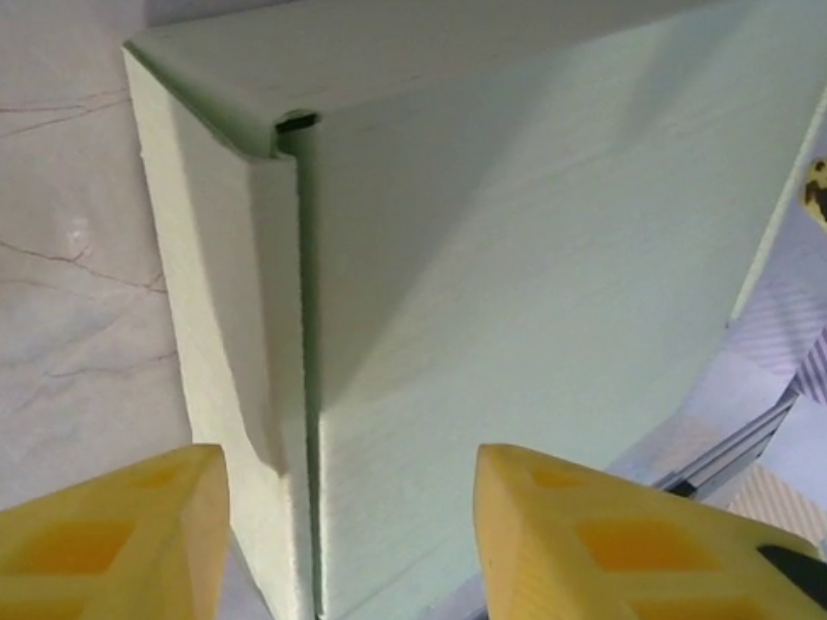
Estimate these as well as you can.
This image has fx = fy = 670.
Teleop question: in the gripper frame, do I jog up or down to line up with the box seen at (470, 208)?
Up.

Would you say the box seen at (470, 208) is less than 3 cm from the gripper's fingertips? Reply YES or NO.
NO.

